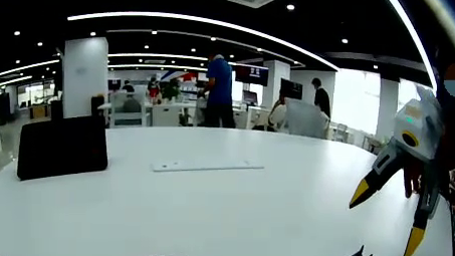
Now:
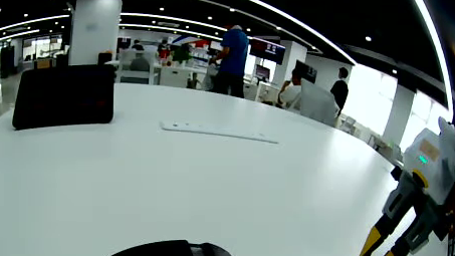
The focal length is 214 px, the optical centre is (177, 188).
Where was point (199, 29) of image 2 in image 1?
[184, 62]
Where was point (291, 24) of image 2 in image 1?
[271, 43]
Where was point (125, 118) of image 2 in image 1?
[119, 164]
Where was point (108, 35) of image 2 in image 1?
[99, 78]
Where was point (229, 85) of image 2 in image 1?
[219, 116]
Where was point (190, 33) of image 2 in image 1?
[176, 68]
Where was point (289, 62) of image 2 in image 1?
[275, 82]
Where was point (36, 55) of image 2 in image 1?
[31, 102]
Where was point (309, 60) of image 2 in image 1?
[294, 76]
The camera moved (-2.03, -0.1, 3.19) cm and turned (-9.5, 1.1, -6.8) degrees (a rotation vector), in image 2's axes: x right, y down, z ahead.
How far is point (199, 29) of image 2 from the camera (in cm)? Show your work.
In image 1: (184, 62)
Lens distortion: too large to triangulate
Depth ≈ 526.1 cm
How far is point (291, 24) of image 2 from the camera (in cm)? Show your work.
In image 1: (271, 43)
Lens distortion: too large to triangulate
Depth ≈ 373.6 cm
